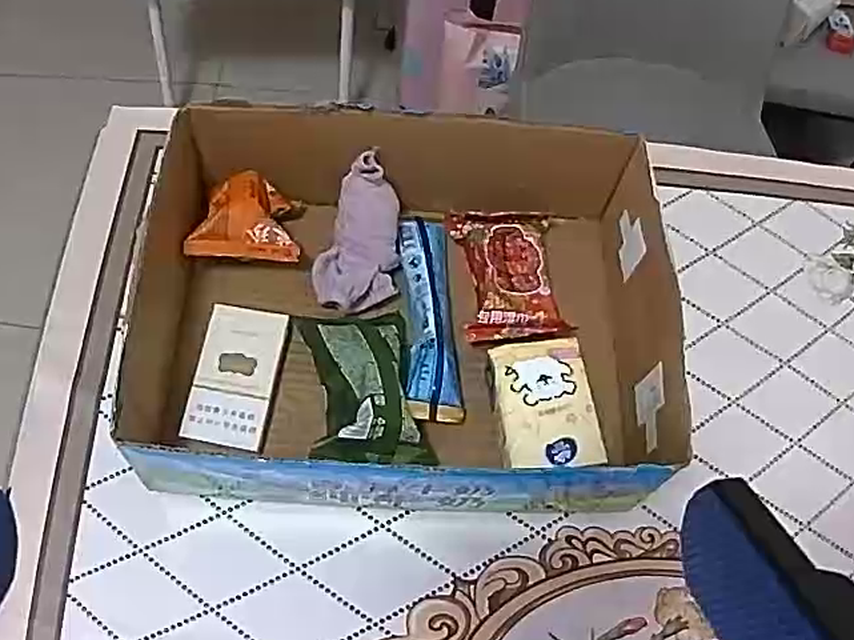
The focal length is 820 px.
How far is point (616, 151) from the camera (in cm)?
56.8
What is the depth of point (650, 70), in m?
1.120
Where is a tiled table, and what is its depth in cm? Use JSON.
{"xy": [845, 446], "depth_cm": 53.7}
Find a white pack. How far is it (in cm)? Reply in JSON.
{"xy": [239, 378], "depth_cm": 54.2}
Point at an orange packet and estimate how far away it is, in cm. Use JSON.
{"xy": [245, 219], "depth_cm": 56.8}
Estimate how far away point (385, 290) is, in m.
0.578
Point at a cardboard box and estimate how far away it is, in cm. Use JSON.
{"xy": [658, 274], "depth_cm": 50.8}
